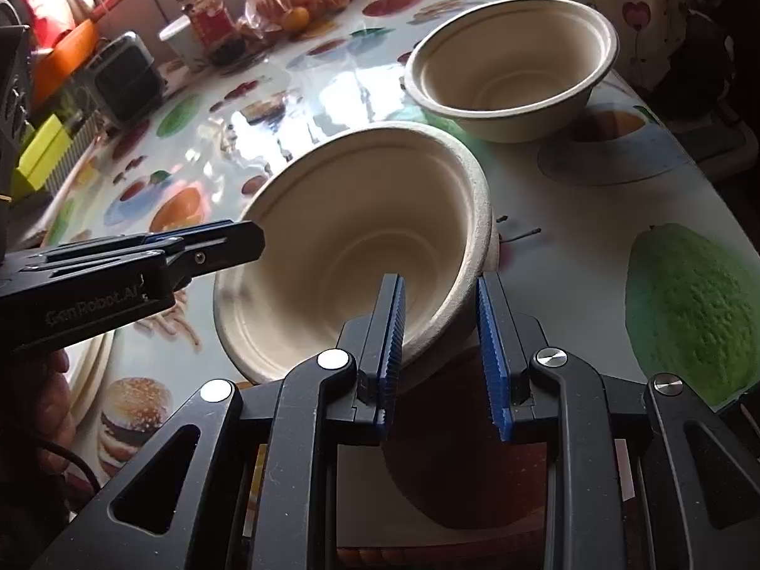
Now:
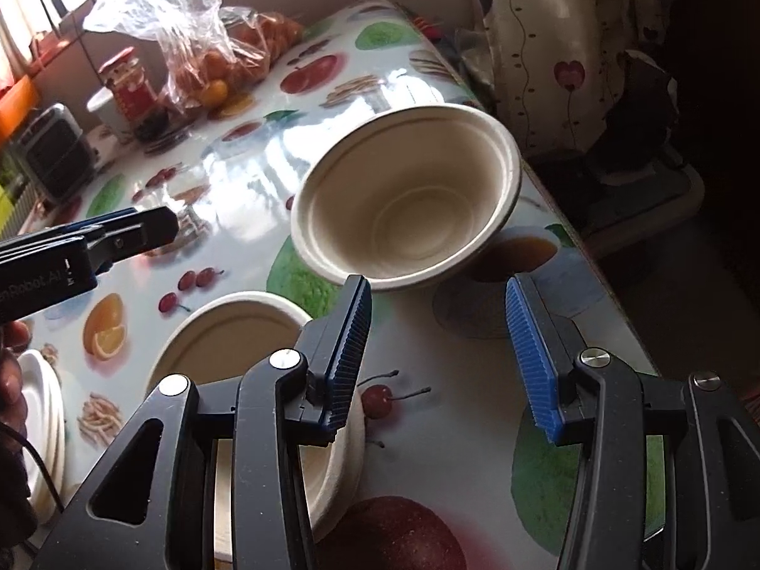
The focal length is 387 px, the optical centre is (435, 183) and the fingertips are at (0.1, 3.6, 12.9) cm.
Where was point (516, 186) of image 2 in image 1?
[613, 54]
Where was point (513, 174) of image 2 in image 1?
[610, 43]
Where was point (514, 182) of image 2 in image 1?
[612, 50]
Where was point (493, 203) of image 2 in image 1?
[589, 70]
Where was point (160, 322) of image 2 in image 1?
[243, 201]
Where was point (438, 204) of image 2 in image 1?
[533, 83]
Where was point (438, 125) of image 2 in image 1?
[531, 16]
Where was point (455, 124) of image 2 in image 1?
[549, 13]
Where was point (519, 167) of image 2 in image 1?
[615, 36]
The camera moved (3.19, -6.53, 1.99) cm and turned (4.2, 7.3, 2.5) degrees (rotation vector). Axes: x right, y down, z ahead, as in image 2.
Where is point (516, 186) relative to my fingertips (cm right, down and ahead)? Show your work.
Match in image 1: (613, 54)
Lens distortion: too large to triangulate
Depth by eye: about 18.0 cm
Right of the camera = (x - centre x) * depth / focal length = (516 - 435) * 18.0 / 387 = 3.8 cm
Down from the camera = (y - centre y) * depth / focal length = (186 - 183) * 18.0 / 387 = 0.1 cm
Offset = (right, down, depth) - fingertips = (3.8, 0.1, 18.0) - (0.1, 3.6, 12.9) = (3.7, -3.5, 5.1) cm
Between the fingers? no
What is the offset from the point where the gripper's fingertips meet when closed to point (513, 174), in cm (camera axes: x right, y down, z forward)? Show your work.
Match in image 1: (610, 43)
Lens distortion: too large to triangulate
Depth by eye: about 18.6 cm
Right of the camera = (x - centre x) * depth / focal length = (513 - 435) * 18.6 / 387 = 3.7 cm
Down from the camera = (y - centre y) * depth / focal length = (174 - 183) * 18.6 / 387 = -0.4 cm
Offset = (right, down, depth) - fingertips = (3.7, -0.4, 18.6) - (0.1, 3.6, 12.9) = (3.6, -4.0, 5.7) cm
Between the fingers? no
